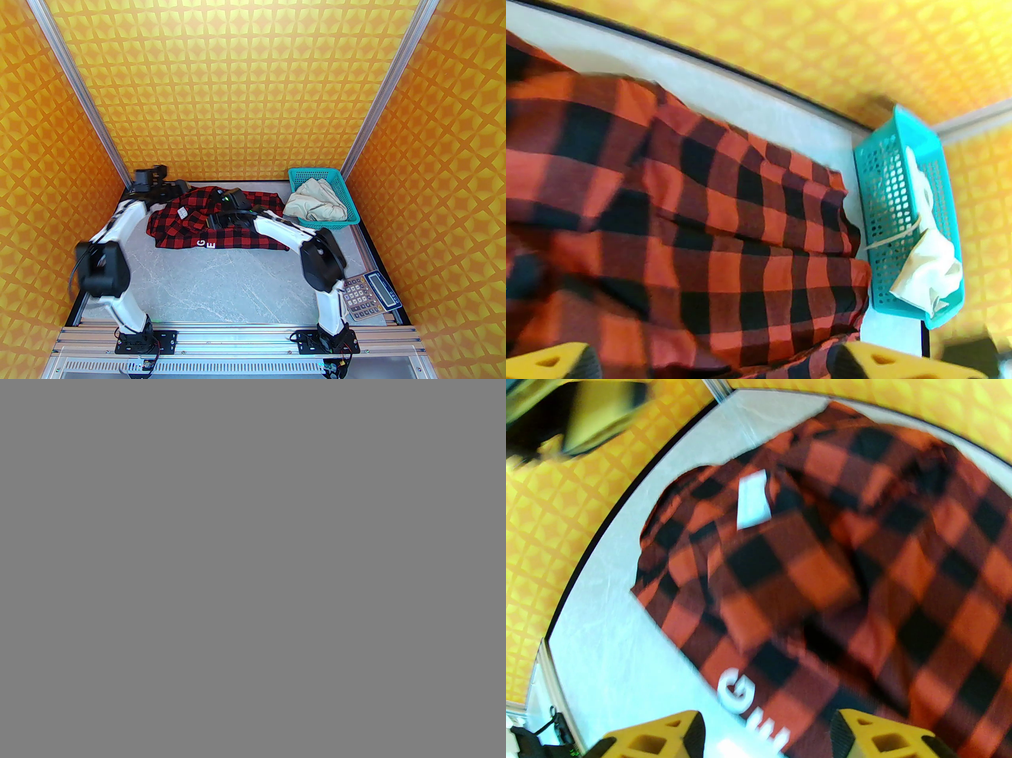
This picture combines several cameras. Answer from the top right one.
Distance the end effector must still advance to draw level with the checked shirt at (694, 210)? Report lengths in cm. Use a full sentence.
The along-axis distance from the fingertips to the checked shirt at (694, 210) works out to 25.2 centimetres.
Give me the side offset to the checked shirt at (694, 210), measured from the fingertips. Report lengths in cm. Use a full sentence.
Relative to the jaws, the side-to-side position of the checked shirt at (694, 210) is 0.6 centimetres right.
